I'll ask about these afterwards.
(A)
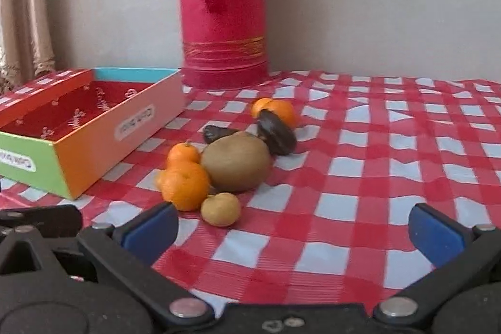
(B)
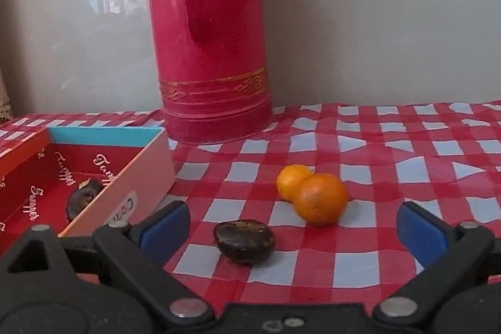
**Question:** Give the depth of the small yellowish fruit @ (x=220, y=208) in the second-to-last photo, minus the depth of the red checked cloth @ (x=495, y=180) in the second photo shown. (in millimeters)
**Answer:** -45

